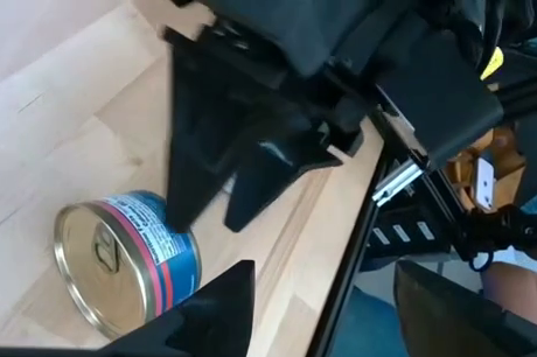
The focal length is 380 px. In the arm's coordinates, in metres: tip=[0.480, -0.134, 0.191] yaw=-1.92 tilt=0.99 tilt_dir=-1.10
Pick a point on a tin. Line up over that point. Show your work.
Tin: at (126, 259)
Spot straight below the gripper: (118, 303)
Error right in the picture ≈ -0.007 m, after correcting for the viewing angle (in raw pixels, the point is right of the landing spot)
Error up in the picture ≈ 0.020 m
Picture right, in the arm's axes = (cos(yaw), sin(yaw)) = (cos(-1.92), sin(-1.92)) = (-0.342, -0.940)
Picture up, in the arm's axes = (-sin(yaw), cos(yaw)) = (0.940, -0.342)
Move = error right × picture right + error up × picture up = -0.007 × (-0.342, -0.940) + 0.020 × (0.940, -0.342) = (0.021, 0.000) m
New position = tip + move = (0.480, -0.134) + (0.021, 0.000) = (0.501, -0.134) m
Distance to move = √(0.021² + 0.000²) = 0.021 m
Lined up already (within 0.02 m)? 0.021 ≥ 0.02, so no
